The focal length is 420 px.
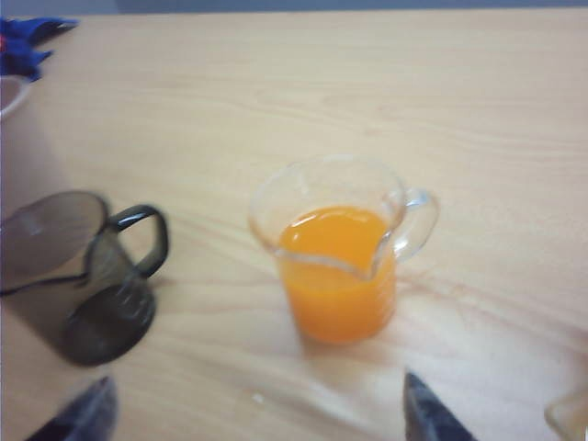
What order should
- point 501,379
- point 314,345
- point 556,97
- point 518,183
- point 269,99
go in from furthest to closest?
point 269,99 > point 556,97 > point 518,183 > point 314,345 > point 501,379

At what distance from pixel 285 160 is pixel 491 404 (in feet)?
0.63

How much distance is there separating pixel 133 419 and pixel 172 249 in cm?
9.7

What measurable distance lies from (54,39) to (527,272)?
70.0 cm

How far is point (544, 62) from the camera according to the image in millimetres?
326

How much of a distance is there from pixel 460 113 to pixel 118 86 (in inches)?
13.48

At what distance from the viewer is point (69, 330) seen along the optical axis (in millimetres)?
173

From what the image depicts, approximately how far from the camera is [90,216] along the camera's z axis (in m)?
0.20

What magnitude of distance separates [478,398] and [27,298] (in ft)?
0.56

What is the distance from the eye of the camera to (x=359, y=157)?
0.28 meters

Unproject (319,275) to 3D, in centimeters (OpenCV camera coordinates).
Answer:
(0.7, 2.1, 15.4)

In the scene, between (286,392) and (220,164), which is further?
(220,164)

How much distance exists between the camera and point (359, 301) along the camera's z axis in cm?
16.2

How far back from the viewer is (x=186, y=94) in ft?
1.31

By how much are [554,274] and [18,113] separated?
0.862 feet

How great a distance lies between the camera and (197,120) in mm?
356

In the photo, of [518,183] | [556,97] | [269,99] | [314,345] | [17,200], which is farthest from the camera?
[269,99]

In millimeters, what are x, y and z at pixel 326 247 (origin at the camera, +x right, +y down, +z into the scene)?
(11, 12, 172)

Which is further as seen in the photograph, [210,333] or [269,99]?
[269,99]

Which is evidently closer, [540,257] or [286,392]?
[286,392]

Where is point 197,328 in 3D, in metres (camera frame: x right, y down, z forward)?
(-0.049, 0.052, 0.201)

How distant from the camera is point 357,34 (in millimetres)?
431

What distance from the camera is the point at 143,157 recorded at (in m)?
0.33
